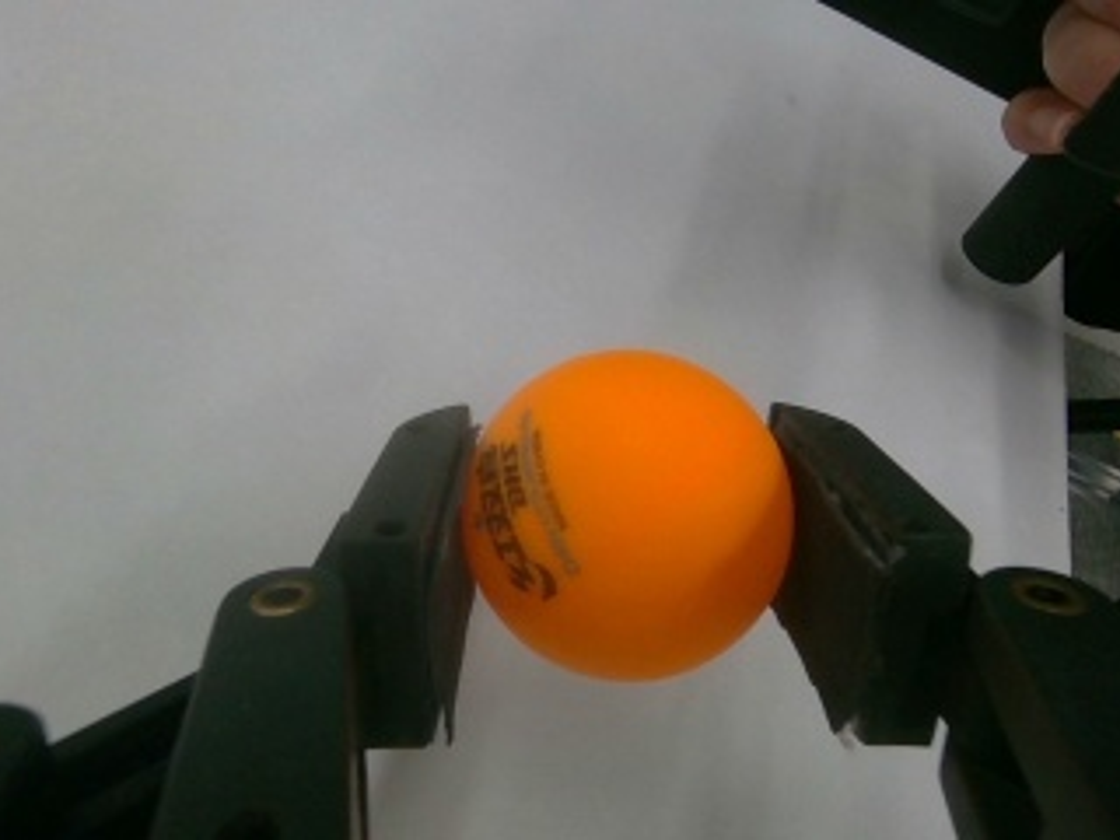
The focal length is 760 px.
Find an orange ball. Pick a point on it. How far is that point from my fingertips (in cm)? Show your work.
Where the fingertips would meet: at (611, 470), depth ≈ 11.4 cm
Orange ball: at (628, 512), depth ≈ 6.9 cm
Forward = object depth - fingertip depth = 6.9 - 11.4 = -4.5 cm
Right of the fingertips ≈ -0.2 cm
Down from the fingertips ≈ 0.1 cm
Distance = sqrt(forward^2 + right^2 + down^2) = sqrt((-4.5)^2 + (-0.2)^2 + 0.1^2) = 4.5 cm
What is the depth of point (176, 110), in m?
0.189
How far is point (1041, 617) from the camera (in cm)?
6.1
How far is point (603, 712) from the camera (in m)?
0.141
